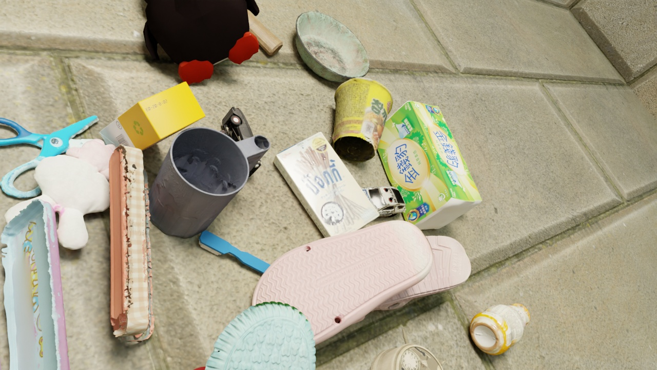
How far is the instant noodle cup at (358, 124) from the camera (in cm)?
75.5
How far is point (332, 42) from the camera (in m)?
0.839
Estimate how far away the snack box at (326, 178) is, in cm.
66.2
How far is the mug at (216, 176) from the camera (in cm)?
52.8
